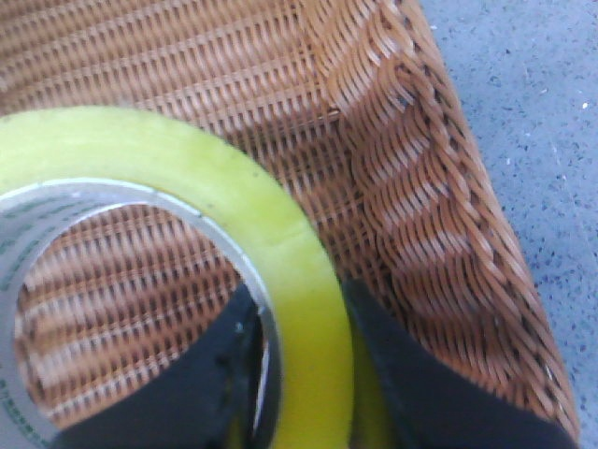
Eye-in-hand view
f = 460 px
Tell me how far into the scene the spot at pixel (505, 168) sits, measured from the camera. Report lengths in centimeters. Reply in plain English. The estimated depth of the spot at pixel (505, 168) from the camera is 23.5 cm.
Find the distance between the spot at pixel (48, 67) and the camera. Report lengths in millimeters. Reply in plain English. The spot at pixel (48, 67) appears at a camera distance of 248 mm.
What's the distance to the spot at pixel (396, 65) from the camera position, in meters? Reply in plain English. Relative to the camera, the spot at pixel (396, 65) sits at a depth of 0.190 m.
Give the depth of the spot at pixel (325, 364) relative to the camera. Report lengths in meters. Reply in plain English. The range from the camera to the spot at pixel (325, 364) is 0.074 m.
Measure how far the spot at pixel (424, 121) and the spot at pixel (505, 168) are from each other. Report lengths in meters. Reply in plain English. A string stretched from the spot at pixel (424, 121) to the spot at pixel (505, 168) would measure 0.078 m.
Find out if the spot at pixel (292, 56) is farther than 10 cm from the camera Yep.
